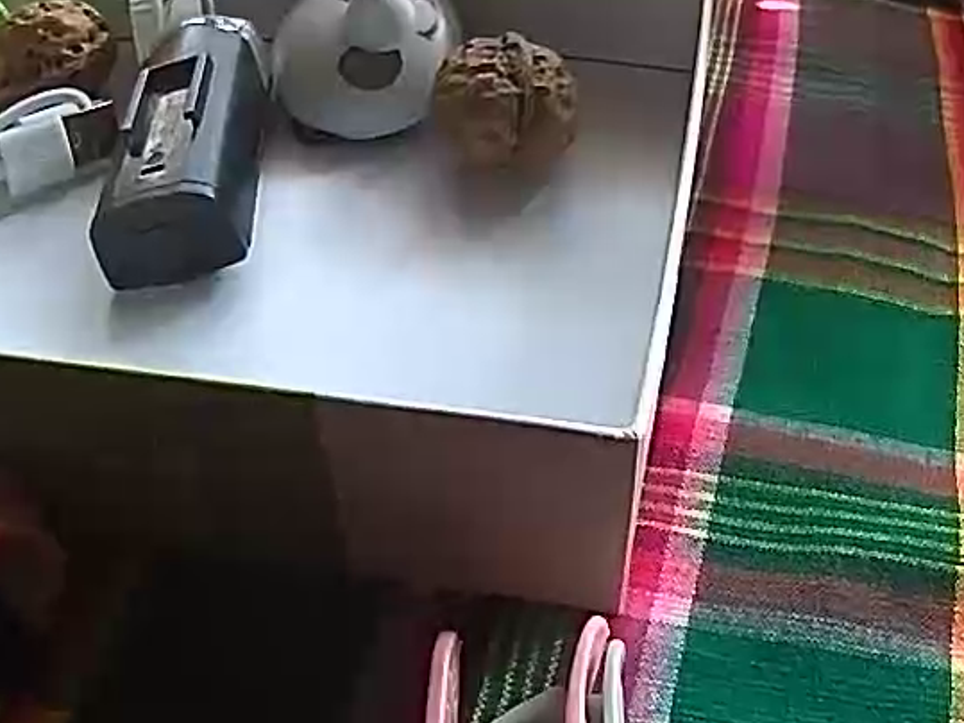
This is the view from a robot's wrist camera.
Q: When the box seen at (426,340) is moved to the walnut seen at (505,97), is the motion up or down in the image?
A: Up
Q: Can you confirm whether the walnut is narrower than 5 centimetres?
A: Yes
